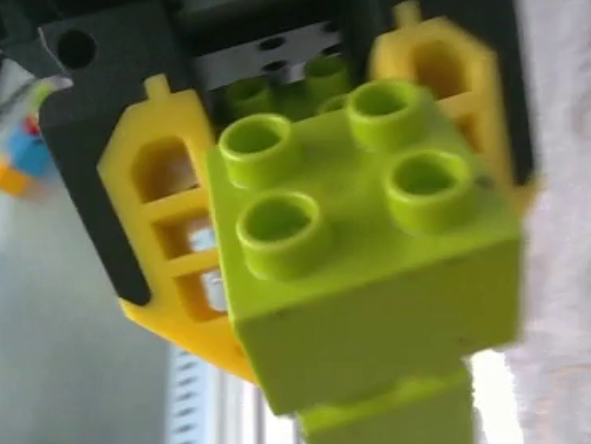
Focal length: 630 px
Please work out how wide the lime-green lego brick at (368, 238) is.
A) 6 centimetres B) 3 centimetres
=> B
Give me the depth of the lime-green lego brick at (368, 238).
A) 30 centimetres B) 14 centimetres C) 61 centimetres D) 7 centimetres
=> D
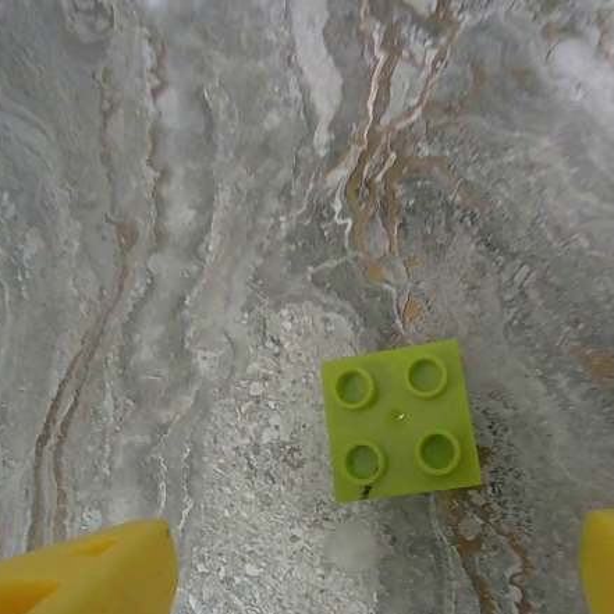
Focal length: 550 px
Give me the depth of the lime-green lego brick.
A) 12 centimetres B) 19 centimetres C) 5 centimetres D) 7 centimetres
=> A
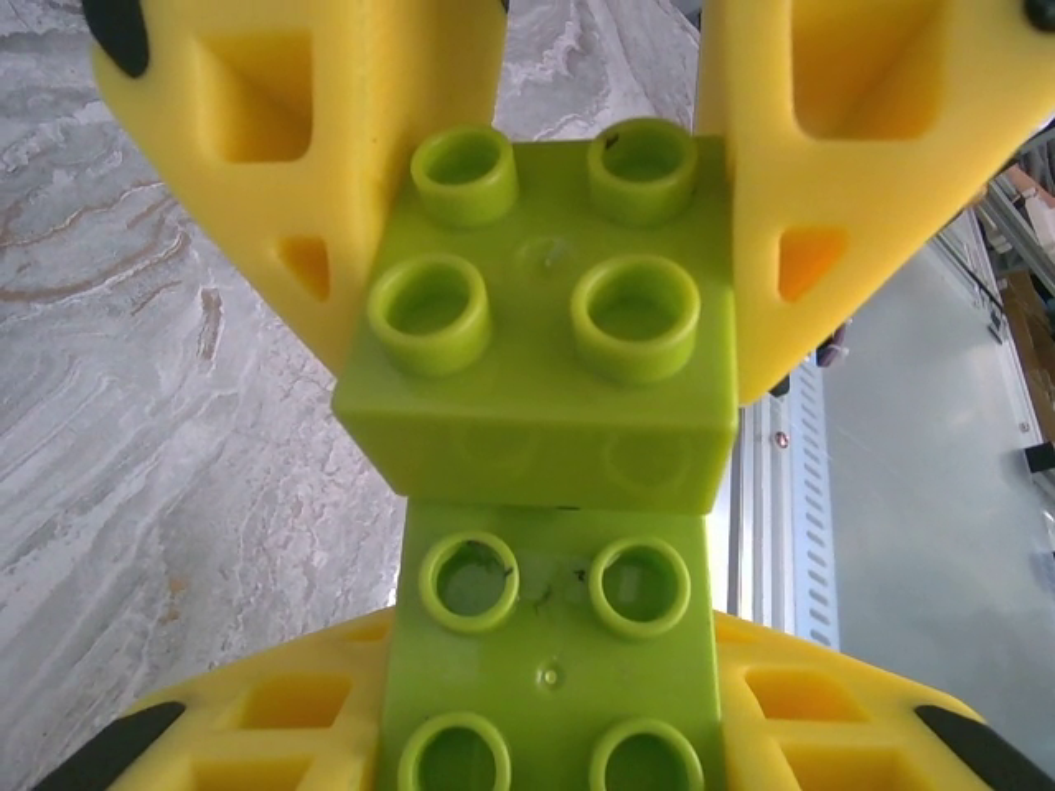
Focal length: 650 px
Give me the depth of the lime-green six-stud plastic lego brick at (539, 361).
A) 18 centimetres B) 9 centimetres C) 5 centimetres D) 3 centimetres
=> C
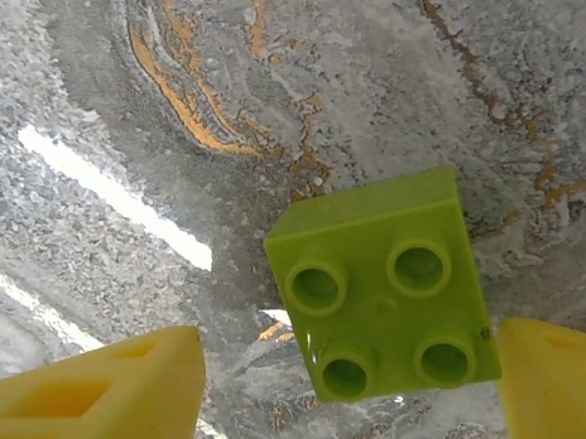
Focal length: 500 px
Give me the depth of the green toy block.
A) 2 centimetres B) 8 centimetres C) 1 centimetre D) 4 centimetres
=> B
